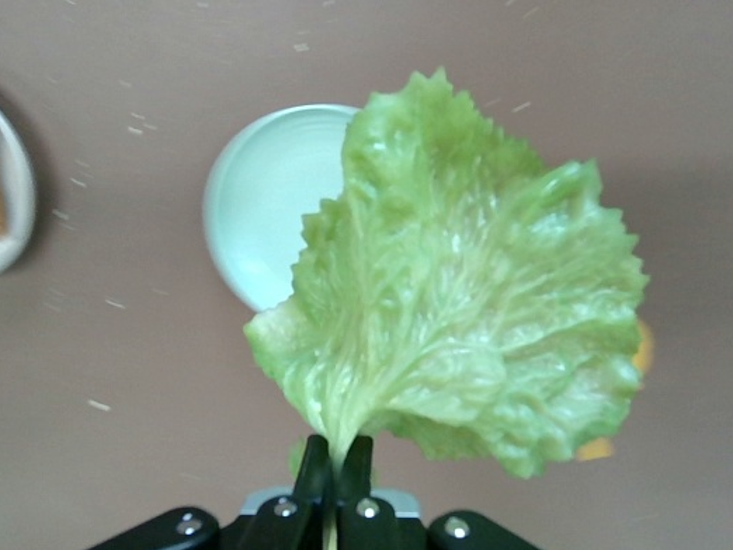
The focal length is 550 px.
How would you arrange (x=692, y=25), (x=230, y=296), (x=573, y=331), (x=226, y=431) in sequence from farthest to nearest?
(x=226, y=431), (x=230, y=296), (x=692, y=25), (x=573, y=331)

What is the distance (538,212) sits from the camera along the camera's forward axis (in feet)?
0.455

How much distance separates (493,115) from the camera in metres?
0.428

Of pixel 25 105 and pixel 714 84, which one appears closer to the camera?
pixel 714 84

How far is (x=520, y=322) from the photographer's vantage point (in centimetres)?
14.0

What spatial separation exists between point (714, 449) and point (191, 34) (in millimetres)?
603

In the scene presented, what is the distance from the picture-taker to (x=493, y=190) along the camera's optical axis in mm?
141

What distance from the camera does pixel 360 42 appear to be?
0.420 meters

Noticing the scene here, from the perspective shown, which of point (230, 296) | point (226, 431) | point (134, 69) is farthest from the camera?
point (226, 431)

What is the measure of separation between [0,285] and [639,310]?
605 millimetres

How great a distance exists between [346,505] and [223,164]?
0.367m

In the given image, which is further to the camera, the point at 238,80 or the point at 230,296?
the point at 230,296

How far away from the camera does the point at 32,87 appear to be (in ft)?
1.517

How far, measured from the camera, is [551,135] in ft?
1.406

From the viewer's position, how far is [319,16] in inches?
16.40

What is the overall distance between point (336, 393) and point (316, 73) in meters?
0.348

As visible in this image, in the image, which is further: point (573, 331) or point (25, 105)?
point (25, 105)

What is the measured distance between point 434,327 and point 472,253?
0.070 ft

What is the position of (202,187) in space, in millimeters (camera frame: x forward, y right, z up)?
(478, -143, 77)

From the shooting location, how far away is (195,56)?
0.438 metres

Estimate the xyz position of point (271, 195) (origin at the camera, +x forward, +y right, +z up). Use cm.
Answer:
(46.7, -8.1, 6.8)

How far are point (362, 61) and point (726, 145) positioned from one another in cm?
29.3

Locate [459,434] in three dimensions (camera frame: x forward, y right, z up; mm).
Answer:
(161, 28, -47)
